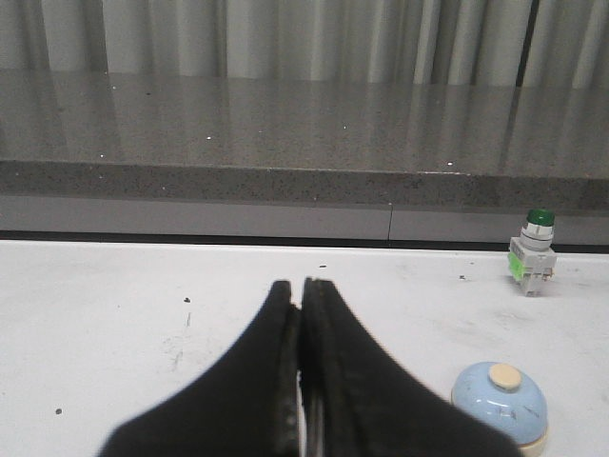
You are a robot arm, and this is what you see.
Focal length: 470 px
[request] Aligning with the bell at (501, 405). Lateral correction? Vertical correction?
[reply] right by 12.2 cm; down by 14.1 cm
[request] The bell at (501, 405): still ahead of the fingertips after they advance 30 cm in the direction they face?
[reply] no
